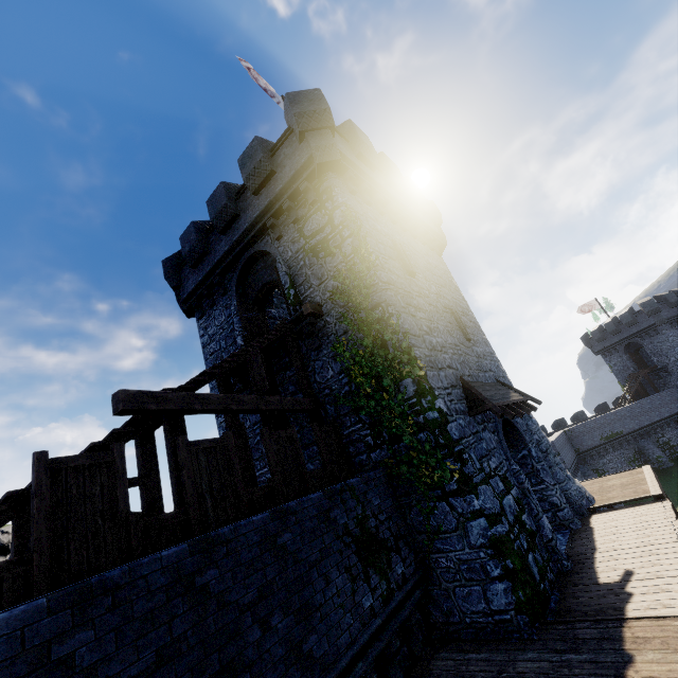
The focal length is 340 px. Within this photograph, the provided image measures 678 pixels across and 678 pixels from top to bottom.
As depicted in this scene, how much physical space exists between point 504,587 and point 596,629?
161 centimetres

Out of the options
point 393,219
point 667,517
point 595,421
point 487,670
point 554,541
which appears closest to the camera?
point 487,670

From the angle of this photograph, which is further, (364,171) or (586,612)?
(364,171)

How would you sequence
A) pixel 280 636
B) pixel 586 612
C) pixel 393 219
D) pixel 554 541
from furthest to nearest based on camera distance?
1. pixel 393 219
2. pixel 554 541
3. pixel 586 612
4. pixel 280 636

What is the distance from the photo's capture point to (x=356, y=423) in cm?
1023

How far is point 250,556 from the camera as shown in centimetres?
517

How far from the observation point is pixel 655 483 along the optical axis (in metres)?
12.9

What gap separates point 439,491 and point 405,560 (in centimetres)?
180

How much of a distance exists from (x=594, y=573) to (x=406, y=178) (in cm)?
1743

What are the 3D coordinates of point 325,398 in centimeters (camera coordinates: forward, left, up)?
(1108, 43, -196)

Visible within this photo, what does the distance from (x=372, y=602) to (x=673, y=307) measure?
5269 cm

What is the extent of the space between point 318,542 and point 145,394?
420 cm

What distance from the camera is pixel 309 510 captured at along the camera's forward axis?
6.54 metres

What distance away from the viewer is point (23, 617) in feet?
10.4

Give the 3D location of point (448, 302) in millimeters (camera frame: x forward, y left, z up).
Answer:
(15078, -4877, 1626)

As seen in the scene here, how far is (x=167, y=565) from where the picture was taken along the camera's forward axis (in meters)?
4.28

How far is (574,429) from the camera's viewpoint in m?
37.6

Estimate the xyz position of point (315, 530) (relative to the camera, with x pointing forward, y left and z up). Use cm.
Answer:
(640, 45, -361)

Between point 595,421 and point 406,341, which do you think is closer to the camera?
point 406,341

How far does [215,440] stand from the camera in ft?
22.1

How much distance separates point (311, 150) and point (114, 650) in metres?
12.9

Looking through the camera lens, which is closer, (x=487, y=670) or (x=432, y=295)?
(x=487, y=670)

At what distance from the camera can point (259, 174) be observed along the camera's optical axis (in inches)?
520
